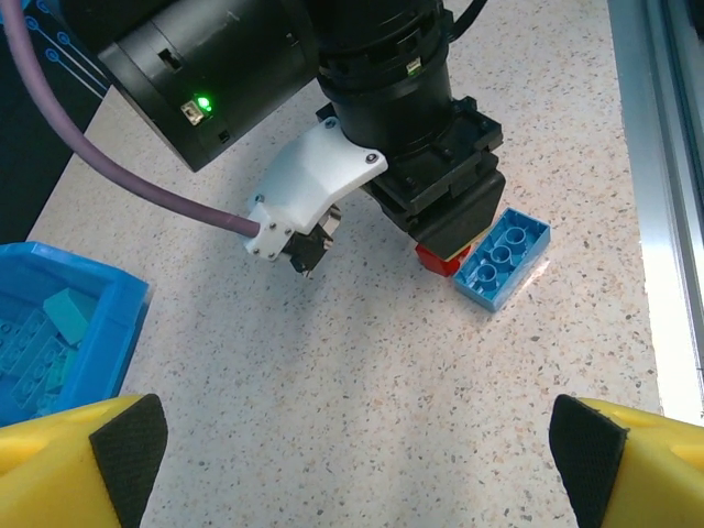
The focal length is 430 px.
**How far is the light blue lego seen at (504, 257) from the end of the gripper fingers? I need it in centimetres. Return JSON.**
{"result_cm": 21.7}

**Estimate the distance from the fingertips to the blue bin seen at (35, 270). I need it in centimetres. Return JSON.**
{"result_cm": 40.0}

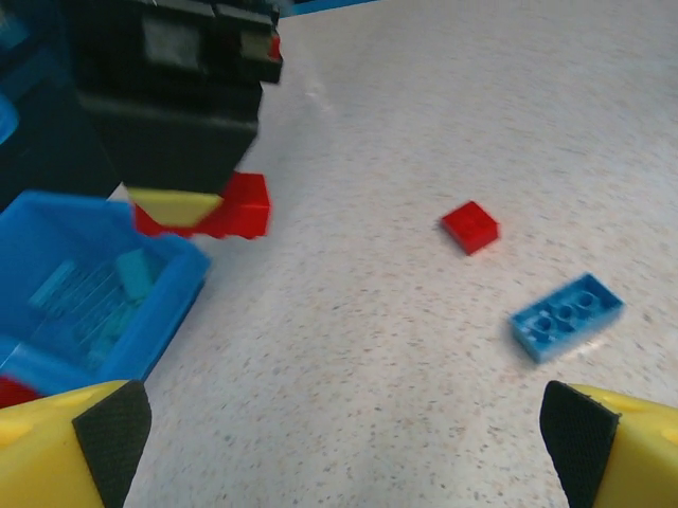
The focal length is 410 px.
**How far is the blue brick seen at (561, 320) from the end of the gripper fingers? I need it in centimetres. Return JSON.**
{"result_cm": 22.9}

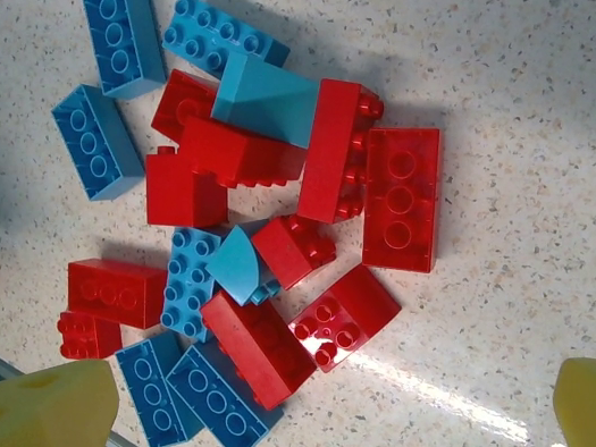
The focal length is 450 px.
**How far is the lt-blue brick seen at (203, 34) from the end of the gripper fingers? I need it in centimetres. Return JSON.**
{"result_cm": 20.4}

